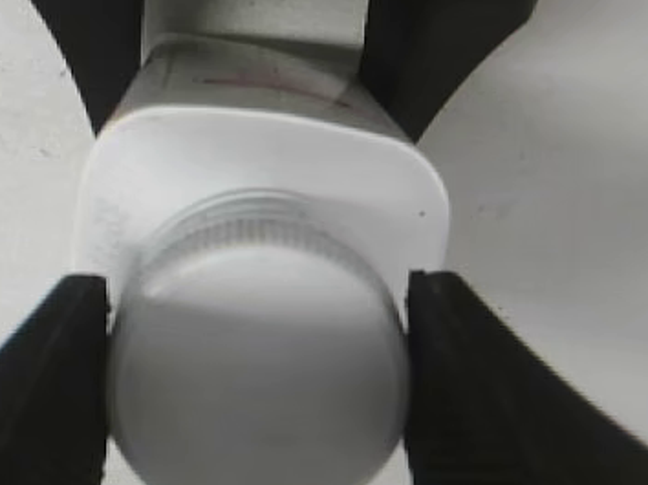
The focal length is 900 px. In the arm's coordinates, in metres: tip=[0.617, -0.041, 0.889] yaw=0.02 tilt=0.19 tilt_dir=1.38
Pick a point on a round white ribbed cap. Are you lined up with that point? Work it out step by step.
Round white ribbed cap: pixel (257, 370)
Spot straight below the gripper: (261, 345)
Error right in the image: about -0.001 m
Error up in the image: about 0.002 m
Image right, in the arm's axes = (cos(yaw), sin(yaw)) = (cos(0.02), sin(0.02)) = (1.000, 0.020)
Image up, in the arm's axes = (-sin(yaw), cos(yaw)) = (-0.020, 1.000)
Move = error right * image right + error up * image up = -0.001 * (1.000, 0.020) + 0.002 * (-0.020, 1.000) = (-0.001, 0.002) m
Target = tip + move = (0.617, -0.041) + (-0.001, 0.002) = (0.616, -0.039) m
Distance to move = sqrt((-0.001)^2 + 0.002^2) = 0.002 m
Lined up (within 0.02 m)? 0.002 < 0.02, so yes
